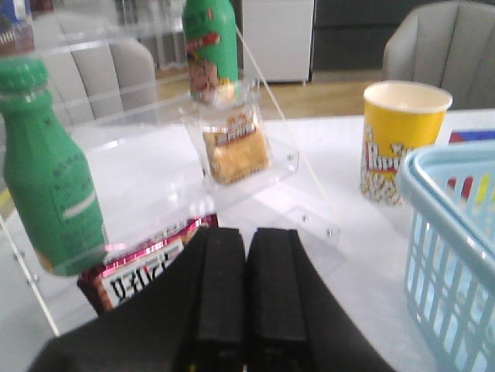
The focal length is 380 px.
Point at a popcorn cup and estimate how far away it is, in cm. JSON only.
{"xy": [404, 111], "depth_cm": 51.0}
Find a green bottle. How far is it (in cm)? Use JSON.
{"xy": [49, 181], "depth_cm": 30.8}
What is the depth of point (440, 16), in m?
1.579
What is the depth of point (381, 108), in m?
0.527
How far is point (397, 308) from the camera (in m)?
0.446
